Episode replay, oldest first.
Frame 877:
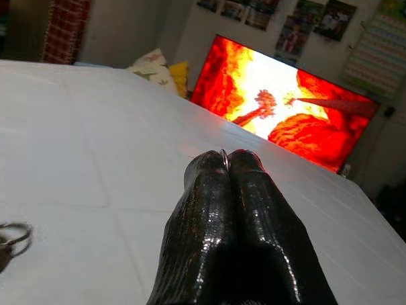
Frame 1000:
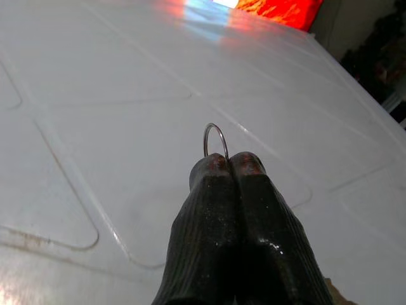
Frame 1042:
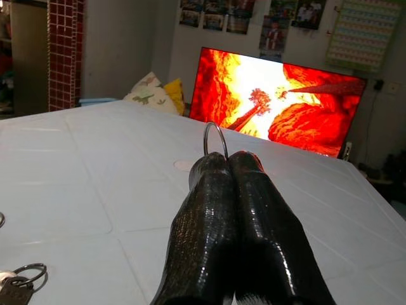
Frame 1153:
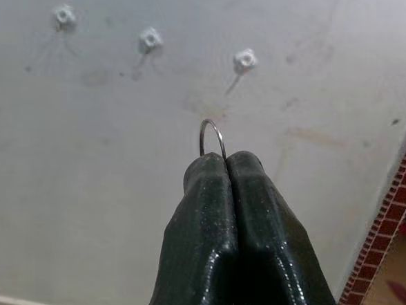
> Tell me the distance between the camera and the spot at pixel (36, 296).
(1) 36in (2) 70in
1
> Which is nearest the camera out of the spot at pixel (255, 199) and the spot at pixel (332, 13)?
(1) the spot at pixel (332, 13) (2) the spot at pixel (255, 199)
2
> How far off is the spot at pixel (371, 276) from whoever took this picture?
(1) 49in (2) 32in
2
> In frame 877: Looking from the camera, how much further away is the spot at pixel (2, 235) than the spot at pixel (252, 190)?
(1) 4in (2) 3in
1
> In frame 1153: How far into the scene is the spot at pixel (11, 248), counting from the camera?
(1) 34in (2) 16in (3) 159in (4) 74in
1
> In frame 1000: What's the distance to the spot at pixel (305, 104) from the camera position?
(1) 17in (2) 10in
2
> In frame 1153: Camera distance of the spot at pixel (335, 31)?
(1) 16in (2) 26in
2
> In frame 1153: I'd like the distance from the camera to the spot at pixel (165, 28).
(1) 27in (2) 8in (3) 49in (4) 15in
1
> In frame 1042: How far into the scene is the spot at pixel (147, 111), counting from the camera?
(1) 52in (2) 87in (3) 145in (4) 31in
4
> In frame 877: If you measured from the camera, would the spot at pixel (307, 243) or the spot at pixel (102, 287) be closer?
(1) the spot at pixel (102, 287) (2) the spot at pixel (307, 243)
2
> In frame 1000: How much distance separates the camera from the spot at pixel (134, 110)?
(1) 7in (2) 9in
1
